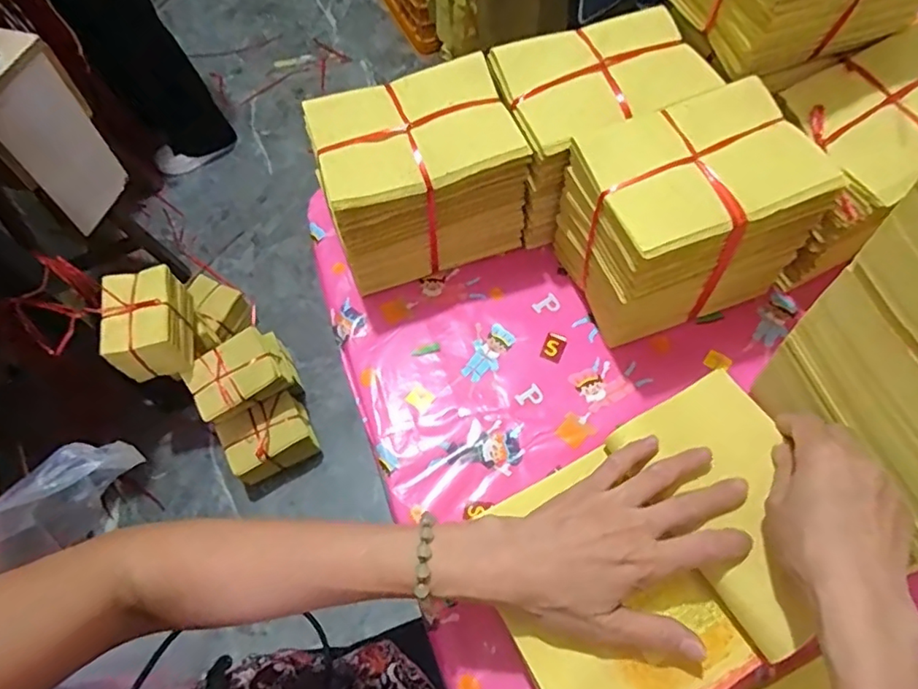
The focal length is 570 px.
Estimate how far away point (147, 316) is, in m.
1.013
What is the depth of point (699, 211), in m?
0.414
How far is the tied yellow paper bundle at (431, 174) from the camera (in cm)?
51.4
